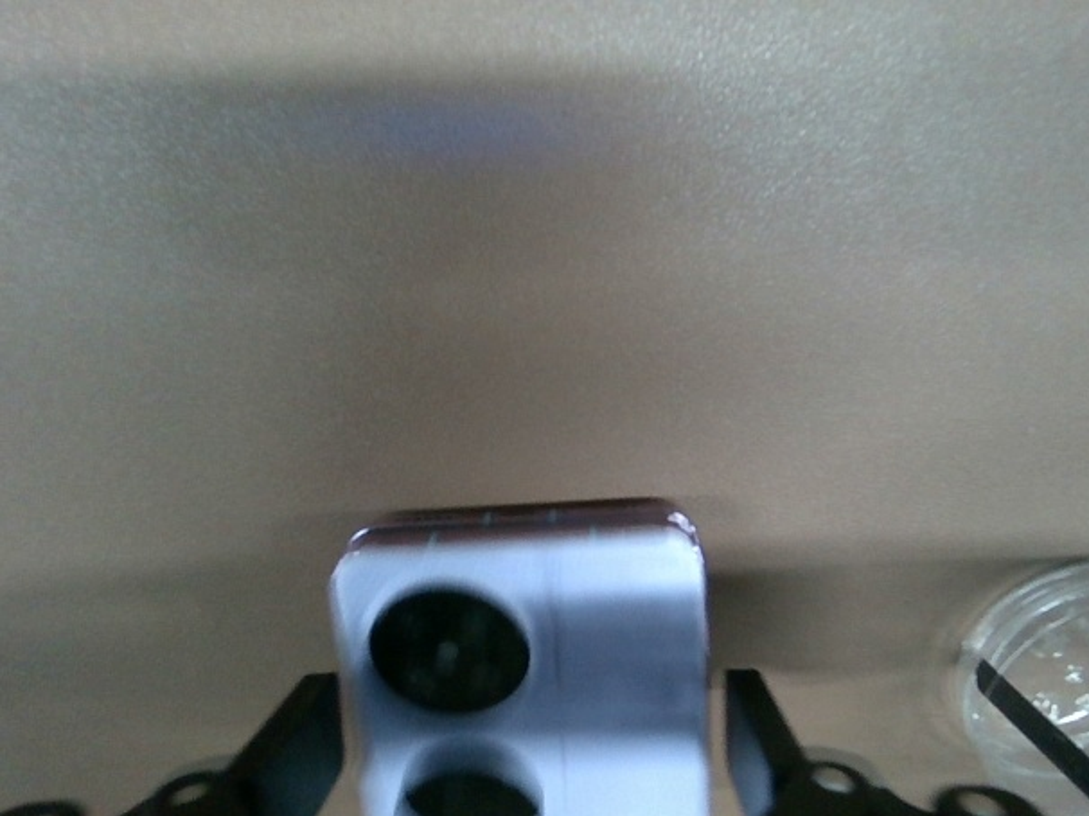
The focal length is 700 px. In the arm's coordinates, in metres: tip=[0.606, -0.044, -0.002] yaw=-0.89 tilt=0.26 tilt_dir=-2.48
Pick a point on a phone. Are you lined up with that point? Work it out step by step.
Phone: at (522, 642)
Where the gripper would land: (533, 687)
Gap right in the image ≈ -0.001 m
Gap up in the image ≈ 0.026 m
Image right, in the arm's axes = (cos(yaw), sin(yaw)) = (cos(-0.89), sin(-0.89)) = (0.629, -0.777)
Image up, in the arm's axes = (-sin(yaw), cos(yaw)) = (0.777, 0.629)
Move = gap right * image right + gap up * image up = -0.001 * (0.629, -0.777) + 0.026 * (0.777, 0.629) = (0.020, 0.017) m
Target = tip + move = (0.606, -0.044) + (0.020, 0.017) = (0.626, -0.027) m
Distance to move = sqrt(0.020^2 + 0.017^2) = 0.026 m
Lined up (within 0.02 m)? 0.026 >= 0.02, so no
